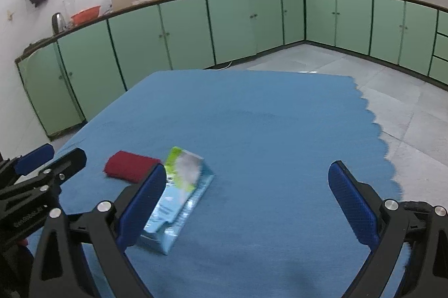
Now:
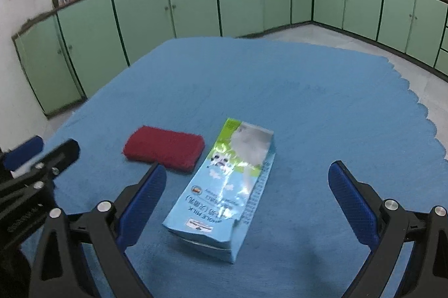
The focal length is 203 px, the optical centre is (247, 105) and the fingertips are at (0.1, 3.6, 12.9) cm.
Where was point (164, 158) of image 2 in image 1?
[135, 176]
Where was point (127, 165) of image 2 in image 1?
[108, 180]
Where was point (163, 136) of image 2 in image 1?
[132, 159]
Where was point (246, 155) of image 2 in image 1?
[185, 175]
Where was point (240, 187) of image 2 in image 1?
[178, 200]
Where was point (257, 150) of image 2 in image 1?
[192, 172]
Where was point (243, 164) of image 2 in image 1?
[183, 182]
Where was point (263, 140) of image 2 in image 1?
[196, 164]
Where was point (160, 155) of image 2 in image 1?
[132, 173]
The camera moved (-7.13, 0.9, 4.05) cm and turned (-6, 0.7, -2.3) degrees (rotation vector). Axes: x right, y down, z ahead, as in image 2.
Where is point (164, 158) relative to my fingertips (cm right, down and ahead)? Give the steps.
Match in image 1: (135, 176)
Lens distortion: too large to triangulate
Depth by eye: about 18.0 cm
Right of the camera: about -8.0 cm
Down from the camera: about 5.2 cm
Offset = (right, down, depth) - fingertips = (-8.0, 5.2, 18.0) - (0.1, 3.6, 12.9) = (-8.1, 1.6, 5.1) cm
Is that point where the fingertips would close? no
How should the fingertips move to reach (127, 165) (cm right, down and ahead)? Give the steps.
Match in image 1: (108, 180)
Lens distortion: too large to triangulate
Depth by eye: about 18.5 cm
Right of the camera: about -13.0 cm
Down from the camera: about 6.5 cm
Offset = (right, down, depth) - fingertips = (-13.0, 6.5, 18.5) - (0.1, 3.6, 12.9) = (-13.1, 2.9, 5.6) cm
Is that point where the fingertips would close? no
